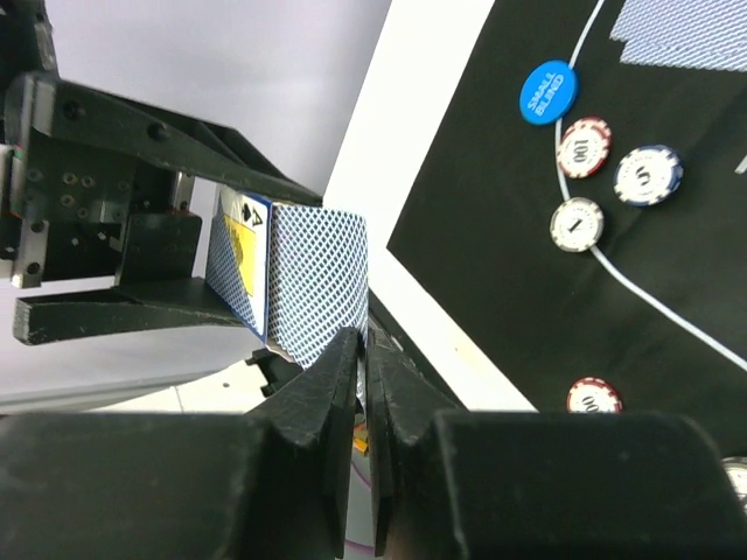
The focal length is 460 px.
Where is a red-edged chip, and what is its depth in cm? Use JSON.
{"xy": [590, 396], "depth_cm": 34.3}
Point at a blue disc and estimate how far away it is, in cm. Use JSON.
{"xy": [551, 86], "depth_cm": 37.2}
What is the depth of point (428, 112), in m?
0.497
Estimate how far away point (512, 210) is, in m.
0.409
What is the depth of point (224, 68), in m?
0.555
